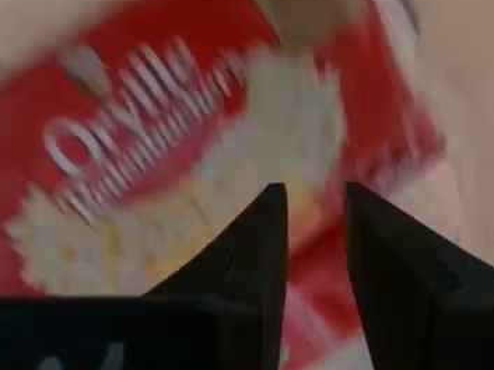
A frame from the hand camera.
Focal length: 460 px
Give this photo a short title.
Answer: Gripper over red package
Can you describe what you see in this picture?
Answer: Dark gripper fingers are in front of a blurry red package with white lettering and a pale yellow, popcorn-like picture on it.
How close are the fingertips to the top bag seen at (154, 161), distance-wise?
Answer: 6.0 cm
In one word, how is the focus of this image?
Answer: Blurry
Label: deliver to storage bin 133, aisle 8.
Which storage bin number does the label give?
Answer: The label gives storage bin 133.
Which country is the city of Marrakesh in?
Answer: Morocco
